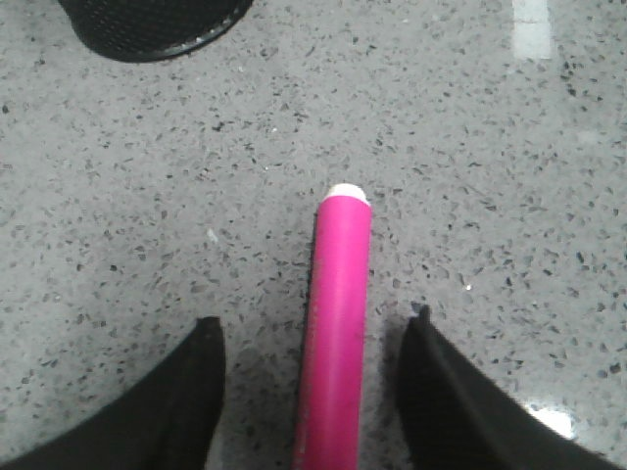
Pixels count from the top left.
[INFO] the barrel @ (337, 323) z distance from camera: 12 cm
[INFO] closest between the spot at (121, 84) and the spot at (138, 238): the spot at (138, 238)
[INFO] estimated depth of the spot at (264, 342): 14 cm
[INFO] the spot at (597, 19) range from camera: 17 cm
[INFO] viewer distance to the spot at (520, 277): 14 cm
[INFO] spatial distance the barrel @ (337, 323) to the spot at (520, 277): 5 cm
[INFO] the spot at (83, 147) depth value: 18 cm
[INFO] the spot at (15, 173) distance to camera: 18 cm
